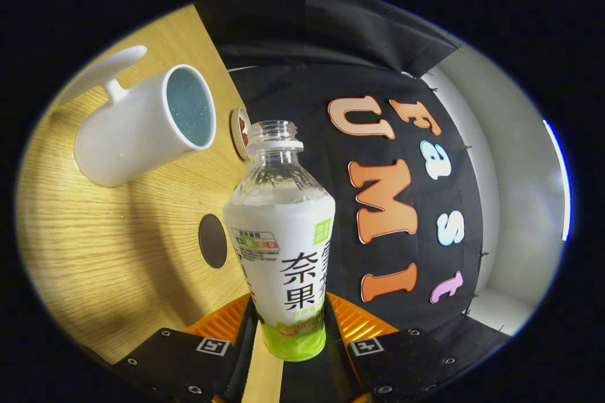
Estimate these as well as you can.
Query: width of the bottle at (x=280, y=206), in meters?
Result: Approx. 0.047 meters
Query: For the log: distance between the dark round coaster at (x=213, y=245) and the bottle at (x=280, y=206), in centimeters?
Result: Approx. 23.5 centimeters
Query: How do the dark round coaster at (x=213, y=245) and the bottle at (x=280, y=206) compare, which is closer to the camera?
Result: The bottle
